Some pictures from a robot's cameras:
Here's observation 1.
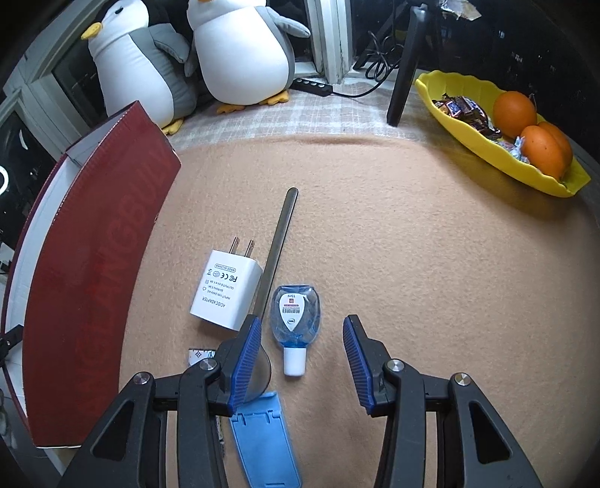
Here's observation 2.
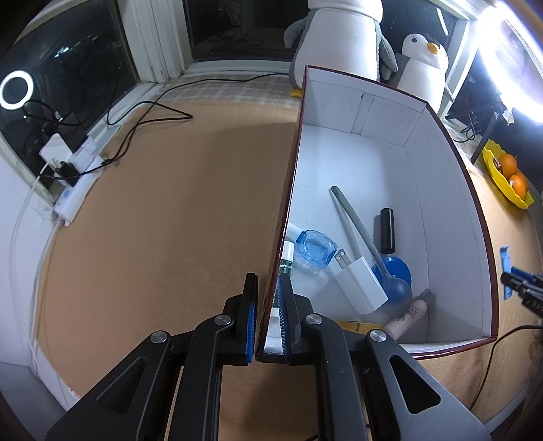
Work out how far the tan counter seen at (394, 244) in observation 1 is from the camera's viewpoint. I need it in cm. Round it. 16
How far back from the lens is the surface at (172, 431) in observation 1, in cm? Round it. 12
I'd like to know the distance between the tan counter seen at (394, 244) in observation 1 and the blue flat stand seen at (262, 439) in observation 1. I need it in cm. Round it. 16
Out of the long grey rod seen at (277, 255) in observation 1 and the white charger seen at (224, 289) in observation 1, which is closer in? white charger
